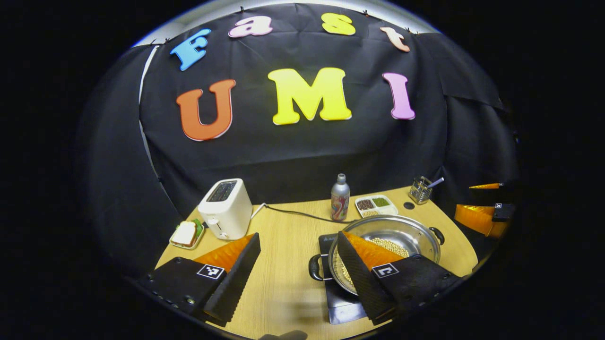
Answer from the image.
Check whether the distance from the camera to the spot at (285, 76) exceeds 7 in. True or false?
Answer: true
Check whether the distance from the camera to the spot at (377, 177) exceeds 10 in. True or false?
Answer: true
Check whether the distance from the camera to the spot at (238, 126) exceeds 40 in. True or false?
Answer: false
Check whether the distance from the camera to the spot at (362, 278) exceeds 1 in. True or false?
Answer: true
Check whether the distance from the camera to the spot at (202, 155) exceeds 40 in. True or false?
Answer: false
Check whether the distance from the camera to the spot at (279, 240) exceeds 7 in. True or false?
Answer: true
